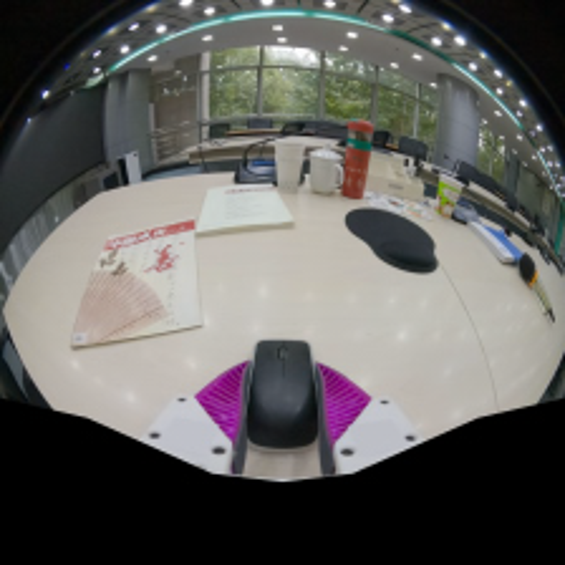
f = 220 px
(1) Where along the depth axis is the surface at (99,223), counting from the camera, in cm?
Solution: 46.3 centimeters
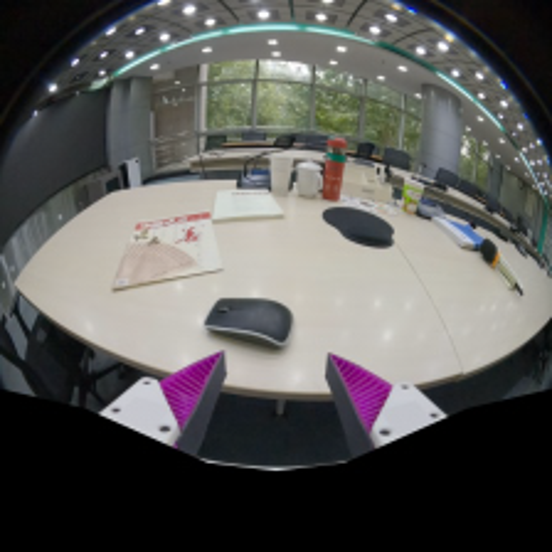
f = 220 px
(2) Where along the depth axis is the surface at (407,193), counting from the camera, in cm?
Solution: 63.5 centimeters
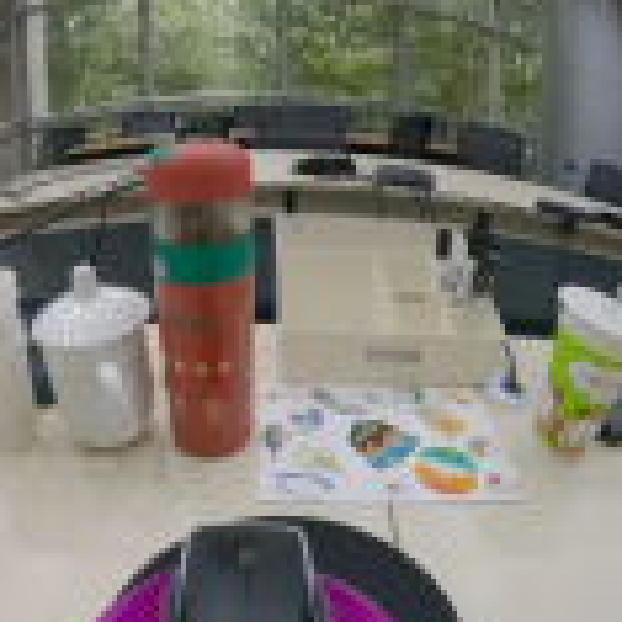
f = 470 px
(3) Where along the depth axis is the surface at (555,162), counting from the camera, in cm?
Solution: 360.2 centimeters
